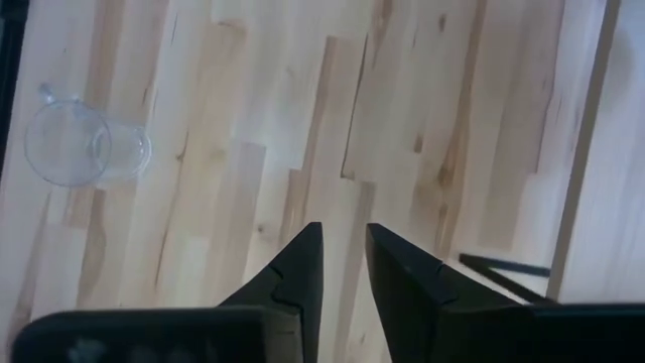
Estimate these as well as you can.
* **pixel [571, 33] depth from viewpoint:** 15.4 inches
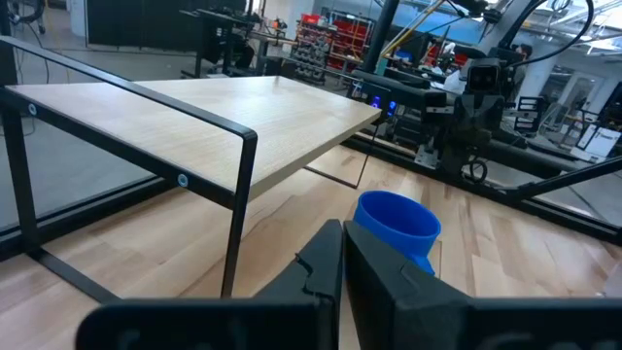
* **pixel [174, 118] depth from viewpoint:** 9.7 inches
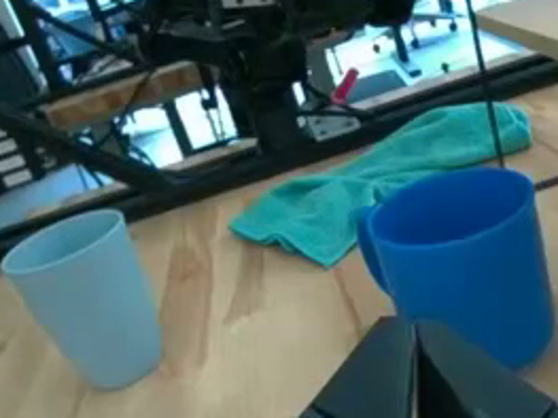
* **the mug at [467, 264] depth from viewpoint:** 12.3 inches
